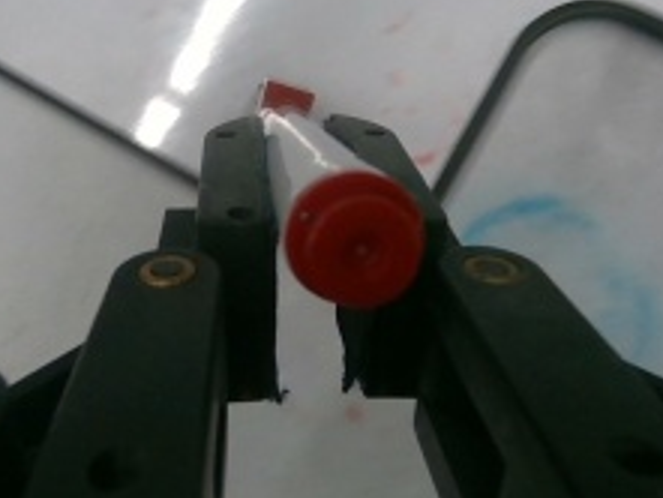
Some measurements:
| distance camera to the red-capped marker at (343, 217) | 0.077m. |
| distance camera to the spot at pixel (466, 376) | 0.076m. |
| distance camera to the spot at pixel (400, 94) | 0.158m. |
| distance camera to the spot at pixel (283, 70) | 0.161m. |
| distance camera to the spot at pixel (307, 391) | 0.166m. |
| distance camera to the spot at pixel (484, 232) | 0.161m. |
